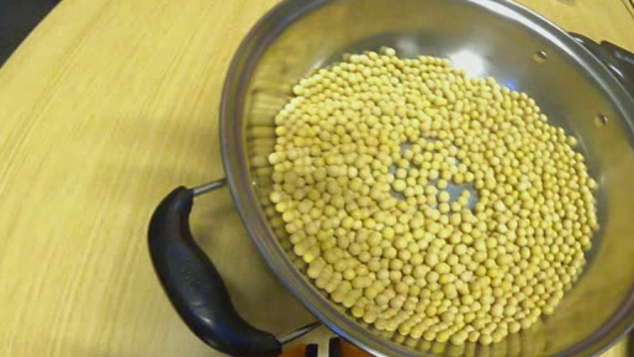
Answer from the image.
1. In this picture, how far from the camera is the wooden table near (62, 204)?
19.1 centimetres
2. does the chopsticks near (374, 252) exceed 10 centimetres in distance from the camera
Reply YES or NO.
I don't see any chopsticks in this image.
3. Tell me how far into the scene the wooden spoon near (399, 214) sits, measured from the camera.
The camera can't see the wooden spoon from here.
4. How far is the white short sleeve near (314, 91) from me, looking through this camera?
I can't see the white short sleeve here.
